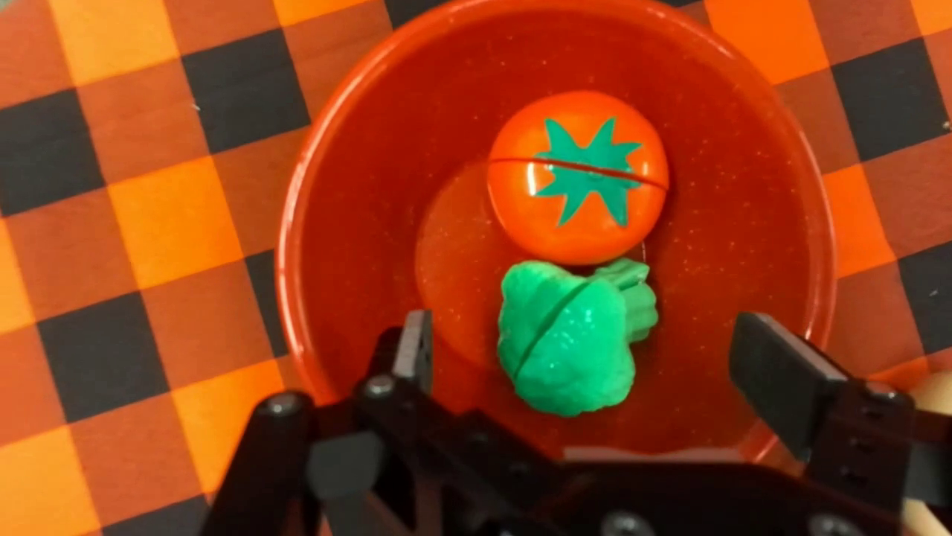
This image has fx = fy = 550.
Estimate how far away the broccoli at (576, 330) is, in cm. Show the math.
Real size: about 4.3 cm
Endpoints: (575, 276), (579, 414)
Size in the image = sqrt((579 - 575)^2 + (414 - 276)^2) = 138 px
Distance from the camera = focal length * real size / size in the image = 550 * 4.3 / 138 = 17.1 cm
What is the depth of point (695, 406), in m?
0.177
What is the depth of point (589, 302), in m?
0.156
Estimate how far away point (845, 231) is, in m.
0.214
